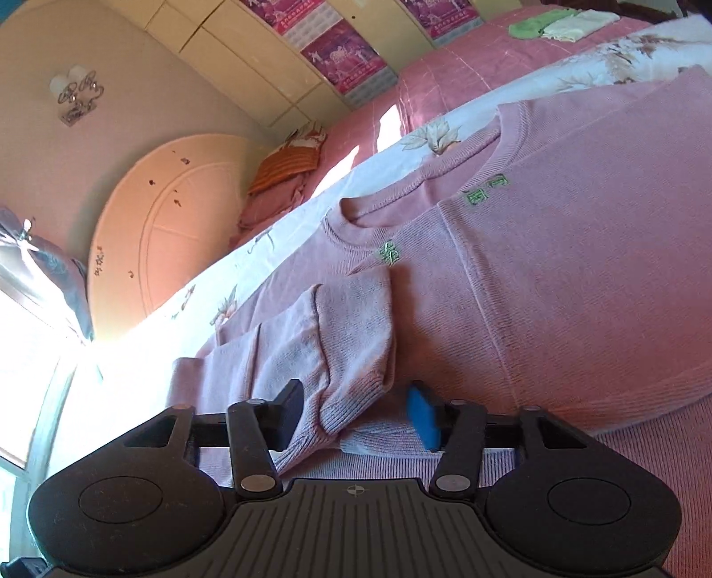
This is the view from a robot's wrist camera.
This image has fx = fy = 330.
<question>Locate the sweater and estimate the distance from the camera (cm).</question>
<answer>[578, 266], 13.1 centimetres</answer>
<question>distance camera pixel [422, 364]
Reply in plain English.</question>
<answer>It's roughly 16.7 centimetres from the lens.</answer>
<question>Locate the rounded headboard with one point.</question>
<answer>[177, 222]</answer>
<question>Where along the depth axis is pixel [280, 107], counting from the camera? Reply in plain English.</question>
<answer>That's 200.0 centimetres.</answer>
